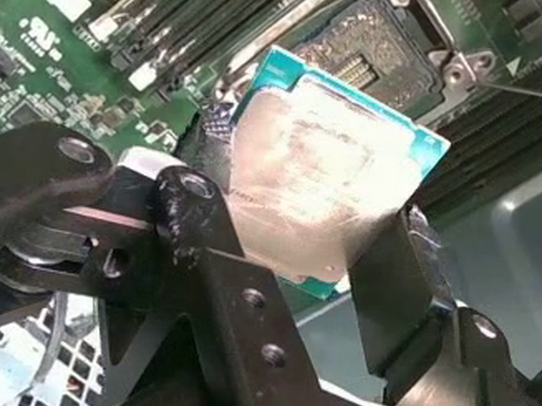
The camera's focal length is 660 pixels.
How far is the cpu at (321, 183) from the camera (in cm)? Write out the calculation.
Physical size: about 3.8 cm
Edges: (232, 133), (382, 218)
Size in pixels = sqrt((382 - 232)^2 + (218 - 133)^2) = 172 px
Distance = focal length * physical size / size in pixels = 660 * 3.8 / 172 = 14.6 cm
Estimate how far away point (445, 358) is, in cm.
11.1
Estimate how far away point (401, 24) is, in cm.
25.7
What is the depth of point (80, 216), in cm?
10.2
